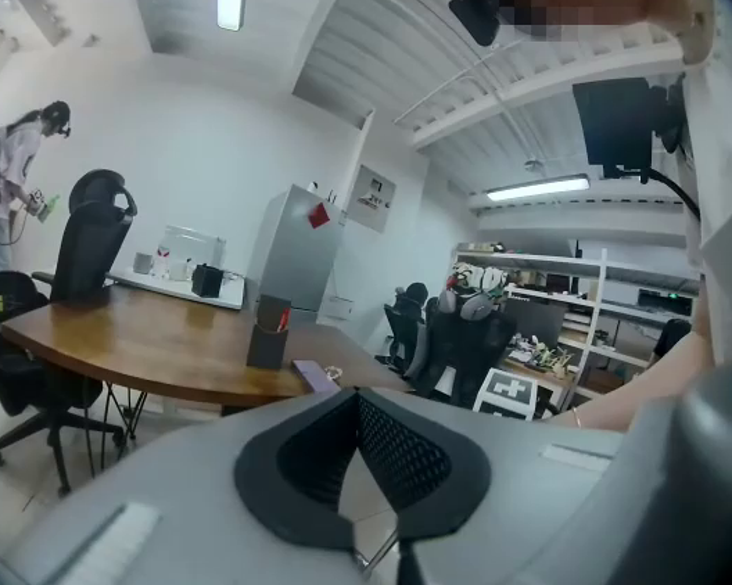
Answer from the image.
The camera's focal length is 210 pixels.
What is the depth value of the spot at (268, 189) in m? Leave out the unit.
1.72

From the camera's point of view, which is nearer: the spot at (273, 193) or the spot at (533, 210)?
spot at (273, 193)

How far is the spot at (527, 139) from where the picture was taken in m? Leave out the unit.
1.63

